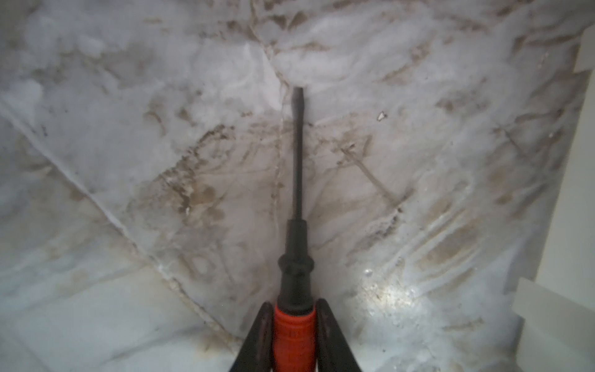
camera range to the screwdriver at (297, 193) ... 89 millimeters.
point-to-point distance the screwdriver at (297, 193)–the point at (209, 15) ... 75 millimeters.
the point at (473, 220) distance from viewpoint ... 87 millimeters.
